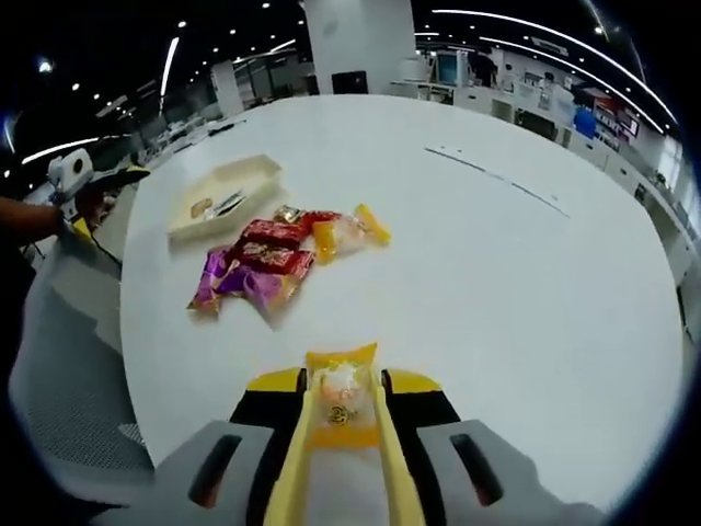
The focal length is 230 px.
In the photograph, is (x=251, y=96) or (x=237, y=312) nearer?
(x=237, y=312)

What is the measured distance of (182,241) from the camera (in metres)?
0.284

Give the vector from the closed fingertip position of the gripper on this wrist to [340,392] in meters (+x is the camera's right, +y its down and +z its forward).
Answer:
(-0.015, 0.012, -0.015)

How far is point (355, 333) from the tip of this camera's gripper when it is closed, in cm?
4.1

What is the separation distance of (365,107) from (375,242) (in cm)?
75.1

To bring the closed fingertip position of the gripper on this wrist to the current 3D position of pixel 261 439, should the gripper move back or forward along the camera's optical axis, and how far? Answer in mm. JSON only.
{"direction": "back", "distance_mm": 77}

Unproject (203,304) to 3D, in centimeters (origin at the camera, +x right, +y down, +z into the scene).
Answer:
(-13.6, 3.4, 19.0)

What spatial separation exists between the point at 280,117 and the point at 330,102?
273 mm

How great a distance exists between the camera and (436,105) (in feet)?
2.369

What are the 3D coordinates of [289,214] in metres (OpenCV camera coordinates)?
(-0.068, -0.066, 0.270)

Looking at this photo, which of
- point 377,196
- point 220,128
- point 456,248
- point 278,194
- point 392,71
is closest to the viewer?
point 456,248

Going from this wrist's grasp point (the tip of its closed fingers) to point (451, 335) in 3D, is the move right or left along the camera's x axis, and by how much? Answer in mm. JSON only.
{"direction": "right", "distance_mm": 68}

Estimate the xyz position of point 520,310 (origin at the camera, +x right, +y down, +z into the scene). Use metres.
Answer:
(0.150, 0.036, 0.155)

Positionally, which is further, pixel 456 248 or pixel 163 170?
pixel 163 170

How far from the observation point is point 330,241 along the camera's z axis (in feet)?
0.724

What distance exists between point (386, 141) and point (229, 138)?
0.642 metres

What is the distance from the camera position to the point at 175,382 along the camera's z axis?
0.483ft

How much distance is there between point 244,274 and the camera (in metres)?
0.193

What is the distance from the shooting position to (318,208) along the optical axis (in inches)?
11.03

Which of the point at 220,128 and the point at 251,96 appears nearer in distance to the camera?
the point at 220,128

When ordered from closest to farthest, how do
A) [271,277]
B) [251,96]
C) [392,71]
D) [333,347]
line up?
[333,347] < [271,277] < [392,71] < [251,96]

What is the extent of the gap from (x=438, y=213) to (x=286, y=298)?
19.2 cm

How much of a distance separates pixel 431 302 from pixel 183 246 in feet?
1.072

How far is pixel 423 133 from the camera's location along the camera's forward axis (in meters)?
0.455

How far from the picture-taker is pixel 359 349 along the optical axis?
157mm

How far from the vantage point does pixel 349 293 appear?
19.3 cm

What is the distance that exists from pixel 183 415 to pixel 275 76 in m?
6.415
